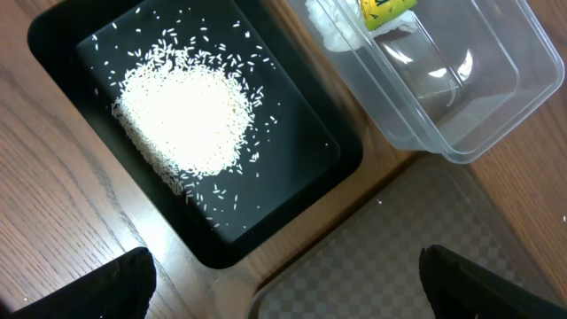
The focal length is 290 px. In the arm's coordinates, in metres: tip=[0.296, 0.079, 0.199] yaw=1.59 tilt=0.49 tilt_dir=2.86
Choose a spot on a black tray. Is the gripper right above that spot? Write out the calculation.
Black tray: at (312, 153)
Going straight down, the gripper lands at: (254, 194)
Offset right in the picture ≈ 0.060 m
Offset up in the picture ≈ 0.044 m
Picture right, in the arm's axes = (cos(yaw), sin(yaw)) = (cos(1.59), sin(1.59)) = (-0.019, 1.000)
Picture up, in the arm's axes = (-sin(yaw), cos(yaw)) = (-1.000, -0.019)
Move = offset right × picture right + offset up × picture up = 0.060 × (-0.019, 1.000) + 0.044 × (-1.000, -0.019) = (-0.045, 0.059) m
New position = tip + move = (0.296, 0.079) + (-0.045, 0.059) = (0.251, 0.138) m
Length of the move = √((-0.045)² + 0.059²) = 0.074 m
Lined up (within 0.02 m)? 0.074 ≥ 0.02, so no
